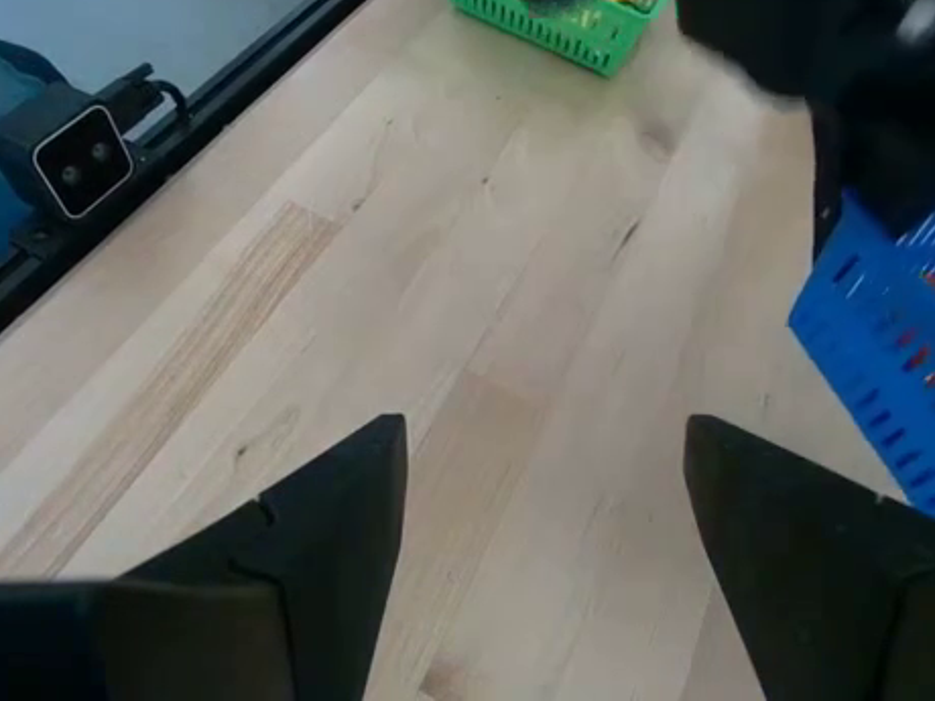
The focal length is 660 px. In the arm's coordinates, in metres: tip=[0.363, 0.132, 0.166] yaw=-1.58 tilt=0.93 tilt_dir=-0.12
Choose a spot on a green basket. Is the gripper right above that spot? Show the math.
Green basket: pixel (592, 31)
Where the gripper would land: (454, 618)
Offset right in the picture ≈ 0.074 m
Offset up in the picture ≈ 0.346 m
Picture right, in the arm's axes = (cos(yaw), sin(yaw)) = (cos(-1.58), sin(-1.58)) = (-0.009, -1.000)
Picture up, in the arm's axes = (-sin(yaw), cos(yaw)) = (1.000, -0.009)
Move = offset right × picture right + offset up × picture up = 0.074 × (-0.009, -1.000) + 0.346 × (1.000, -0.009) = (0.345, -0.077) m
New position = tip + move = (0.363, 0.132) + (0.345, -0.077) = (0.708, 0.055) m
Length of the move = √(0.345² + (-0.077)²) = 0.353 m
Lined up (within 0.02 m)? 0.353 ≥ 0.02, so no
